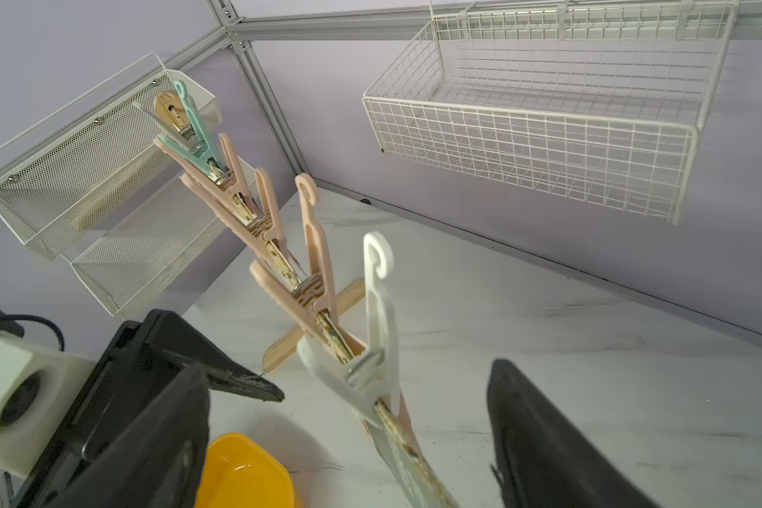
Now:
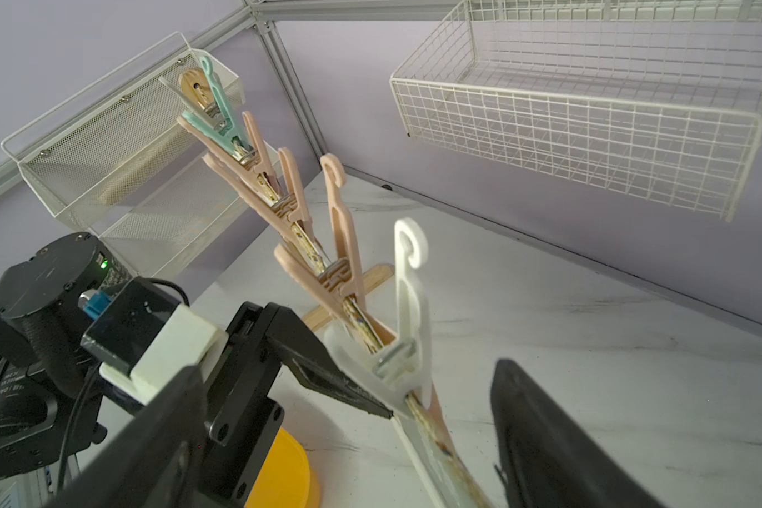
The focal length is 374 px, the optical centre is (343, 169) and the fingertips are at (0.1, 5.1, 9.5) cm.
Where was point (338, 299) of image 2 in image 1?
[311, 314]
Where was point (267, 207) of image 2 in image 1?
[243, 227]
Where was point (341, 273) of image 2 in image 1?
[315, 288]
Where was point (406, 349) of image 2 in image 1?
[375, 358]
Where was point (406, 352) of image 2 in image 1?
[375, 361]
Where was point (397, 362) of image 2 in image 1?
[367, 371]
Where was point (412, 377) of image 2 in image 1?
[380, 384]
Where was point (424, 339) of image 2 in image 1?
[392, 347]
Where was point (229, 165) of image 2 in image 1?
[205, 186]
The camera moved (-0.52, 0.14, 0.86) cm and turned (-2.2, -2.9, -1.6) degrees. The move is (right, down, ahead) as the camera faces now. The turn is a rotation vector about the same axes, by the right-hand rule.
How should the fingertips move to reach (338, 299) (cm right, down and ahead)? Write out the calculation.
In image 1: (311, 314)
Lens distortion: small
Without the rotation = (311, 314) rotated by (2.2, 2.9, 1.6) degrees = (327, 297)
Disparity in x = 327 - 338 = -11 px
Pixels from centre = 327 - 343 = -16 px
Depth = (focal length * move right - pixels from centre * move ahead) / disparity = (374 * (-0.52) - (-16) * 0.86) / (-11) = (-194.48 - (-13.76)) / (-11) = -180.72 / (-11) = 16.4 cm
Right of the camera: about -0.2 cm
Down from the camera: about 5.3 cm
From the fingertips = (right, down, depth) - fingertips = (-0.2, 5.3, 16.4) - (0.1, 5.1, 9.5) = (-0.3, 0.2, 6.9) cm
Between the fingers? no
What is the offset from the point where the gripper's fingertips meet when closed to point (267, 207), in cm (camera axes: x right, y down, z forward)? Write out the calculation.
In image 1: (243, 227)
Lens distortion: small
Without the rotation = (243, 227) rotated by (2.2, 2.9, 1.6) degrees = (262, 209)
Disparity in x = 262 - 267 = -5 px, too small to triangulate
Depth: about 21.8 cm
Right of the camera = (x - centre x) * depth / focal length = (267 - 343) * 21.8 / 374 = -4.4 cm
Down from the camera = (y - centre y) * depth / focal length = (207 - 169) * 21.8 / 374 = 2.2 cm
From the fingertips = (right, down, depth) - fingertips = (-4.4, 2.2, 21.8) - (0.1, 5.1, 9.5) = (-4.5, -2.9, 12.3) cm
Between the fingers? no
